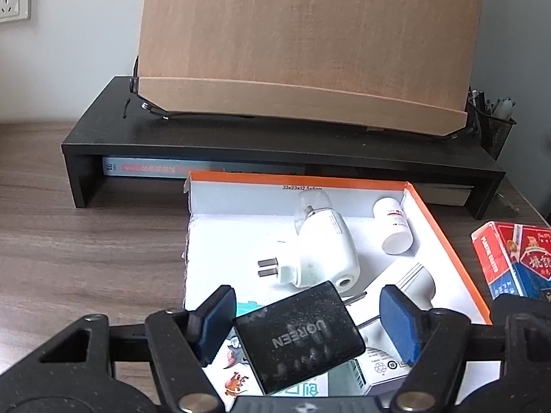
**How much distance separates the camera from the wooden book stand at pixel (311, 0)?**
34.2 centimeters.

**The white plug adapter at pixel (320, 247) or the black monitor riser at pixel (281, 148): which one is nearer the camera?**
The white plug adapter.

**What's the actual width across the black UGREEN charger at pixel (301, 336)?**
3.8 centimeters.

**So how far away from us is the black UGREEN charger at pixel (301, 336) in this picture?**
12.1 centimeters.

**Checking: how far is the small white bottle at pixel (392, 225) from my camera right now?**
35.1 centimeters.

